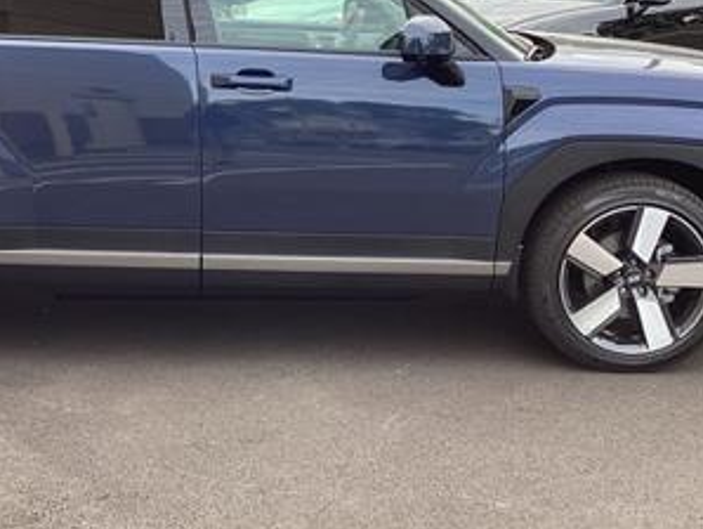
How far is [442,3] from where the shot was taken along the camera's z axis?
194 inches

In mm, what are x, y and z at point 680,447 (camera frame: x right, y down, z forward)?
(1080, 599, 4497)

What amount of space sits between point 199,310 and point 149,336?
0.43 m

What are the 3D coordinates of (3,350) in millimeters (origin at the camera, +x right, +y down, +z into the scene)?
(-1413, 353, 5231)

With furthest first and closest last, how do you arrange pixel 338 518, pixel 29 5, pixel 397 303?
pixel 397 303 → pixel 29 5 → pixel 338 518

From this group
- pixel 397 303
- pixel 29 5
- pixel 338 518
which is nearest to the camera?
pixel 338 518

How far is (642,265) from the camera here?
202 inches

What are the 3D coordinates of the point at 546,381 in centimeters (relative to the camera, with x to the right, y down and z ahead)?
(73, 44, 506)

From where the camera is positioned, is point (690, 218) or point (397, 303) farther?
point (397, 303)

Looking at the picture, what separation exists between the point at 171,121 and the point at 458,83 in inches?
42.5

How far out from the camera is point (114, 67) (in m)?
4.72

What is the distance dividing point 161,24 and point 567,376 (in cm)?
204

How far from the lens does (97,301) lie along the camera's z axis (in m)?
5.89

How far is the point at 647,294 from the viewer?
5.14 m

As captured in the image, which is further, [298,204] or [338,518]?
[298,204]

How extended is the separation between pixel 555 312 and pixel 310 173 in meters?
1.09

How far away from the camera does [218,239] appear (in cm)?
487

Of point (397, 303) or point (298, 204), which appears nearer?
point (298, 204)

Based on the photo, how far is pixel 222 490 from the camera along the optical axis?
13.2ft

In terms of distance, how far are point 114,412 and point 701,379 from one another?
2250mm

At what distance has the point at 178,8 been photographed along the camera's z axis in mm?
4792

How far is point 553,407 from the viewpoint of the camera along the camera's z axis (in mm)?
4801

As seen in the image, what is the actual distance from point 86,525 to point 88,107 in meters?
1.66
